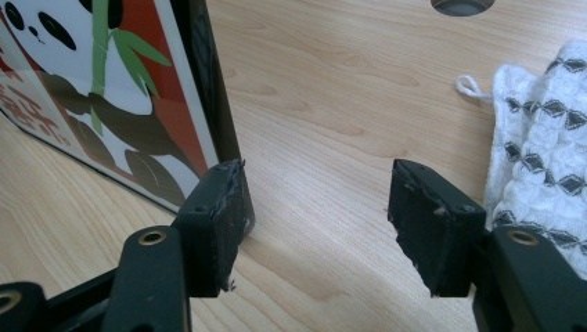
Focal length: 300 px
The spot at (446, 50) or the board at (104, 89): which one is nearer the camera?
the board at (104, 89)

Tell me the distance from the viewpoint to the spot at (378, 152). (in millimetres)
203 mm

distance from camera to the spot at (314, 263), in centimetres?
17.6 cm

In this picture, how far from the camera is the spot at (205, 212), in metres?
0.069 m

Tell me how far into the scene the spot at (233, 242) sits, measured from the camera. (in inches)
3.3 in

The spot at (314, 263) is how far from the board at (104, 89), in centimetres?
14.6 cm

